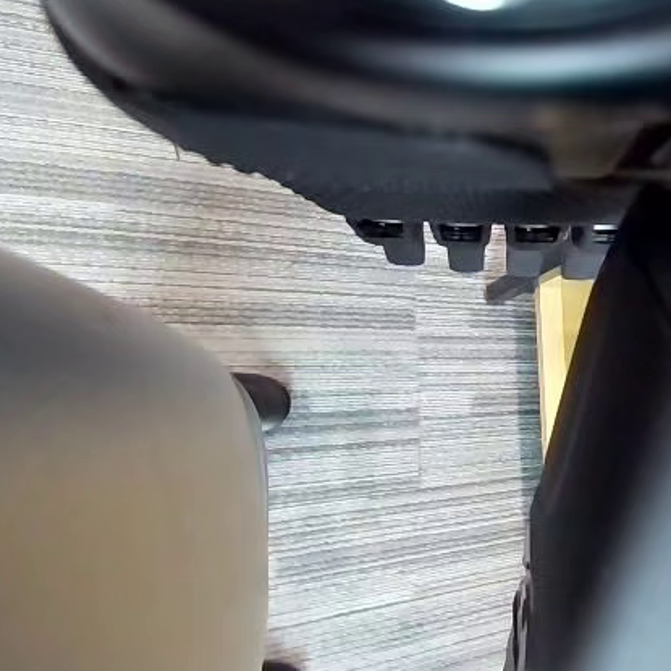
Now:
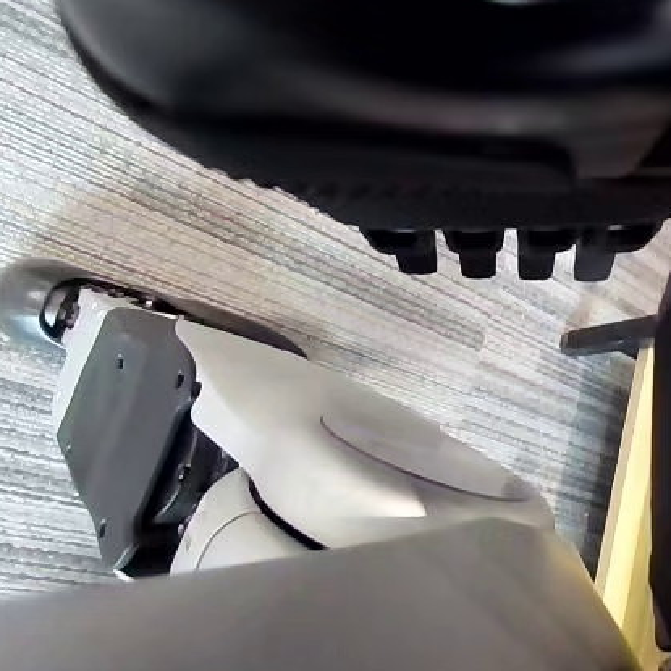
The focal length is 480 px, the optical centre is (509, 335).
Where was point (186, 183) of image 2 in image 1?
[144, 294]
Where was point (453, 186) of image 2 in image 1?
on the gripper
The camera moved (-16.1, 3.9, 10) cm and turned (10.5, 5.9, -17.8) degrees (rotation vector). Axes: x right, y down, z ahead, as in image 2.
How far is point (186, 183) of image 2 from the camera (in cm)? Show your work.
In image 1: (144, 294)
Lens distortion: small
Corrected for the turn = (144, 294) rotated by (-10.5, -5.9, 17.8) degrees = (88, 256)
Disparity in x = 88 - 186 = -98 px
Pixels from centre = 88 - 509 = -421 px
Depth = (focal length * move right - pixels from centre * move ahead) / disparity = (480 * (-16.1) - (-421) * 10) / (-98) = (-7728 - (-4210)) / (-98) = -3518 / (-98) = 35.9 cm
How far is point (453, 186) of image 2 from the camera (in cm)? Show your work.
In image 1: it moves with the camera, so can't triangulate
Estimated depth ~ 5.9 cm
